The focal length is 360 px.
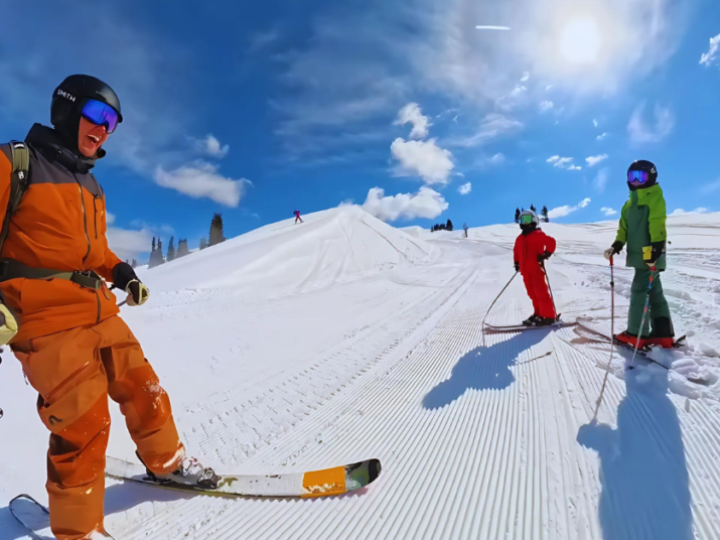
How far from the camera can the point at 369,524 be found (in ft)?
6.26

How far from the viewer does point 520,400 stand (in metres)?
2.95

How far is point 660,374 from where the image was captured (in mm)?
3064

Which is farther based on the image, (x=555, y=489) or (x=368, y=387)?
(x=368, y=387)

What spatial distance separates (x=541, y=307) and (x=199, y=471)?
4789mm

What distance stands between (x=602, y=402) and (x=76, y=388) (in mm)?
3438

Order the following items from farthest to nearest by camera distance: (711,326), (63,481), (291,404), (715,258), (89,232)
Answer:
1. (715,258)
2. (711,326)
3. (291,404)
4. (89,232)
5. (63,481)

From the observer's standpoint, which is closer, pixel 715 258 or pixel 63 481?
pixel 63 481

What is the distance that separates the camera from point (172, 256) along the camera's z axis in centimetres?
7249

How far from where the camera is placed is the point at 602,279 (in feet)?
27.3

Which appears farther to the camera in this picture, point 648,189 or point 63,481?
point 648,189

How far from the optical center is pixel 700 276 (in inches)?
283

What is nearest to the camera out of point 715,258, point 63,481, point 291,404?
point 63,481

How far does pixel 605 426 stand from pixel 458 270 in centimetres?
1027

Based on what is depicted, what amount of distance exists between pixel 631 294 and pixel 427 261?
12929 millimetres

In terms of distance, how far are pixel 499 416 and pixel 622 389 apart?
3.81 ft

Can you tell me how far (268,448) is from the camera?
2677mm

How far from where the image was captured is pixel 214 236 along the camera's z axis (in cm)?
5506

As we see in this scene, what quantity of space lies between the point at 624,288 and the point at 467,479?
715 cm

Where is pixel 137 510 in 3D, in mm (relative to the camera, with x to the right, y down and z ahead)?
(-1224, 1339, 2089)

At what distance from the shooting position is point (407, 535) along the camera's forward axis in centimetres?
181

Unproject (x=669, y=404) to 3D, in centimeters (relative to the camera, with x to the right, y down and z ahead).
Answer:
(238, 103, 261)

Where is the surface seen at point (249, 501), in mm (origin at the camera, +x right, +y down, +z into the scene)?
(-627, 1341, 2133)
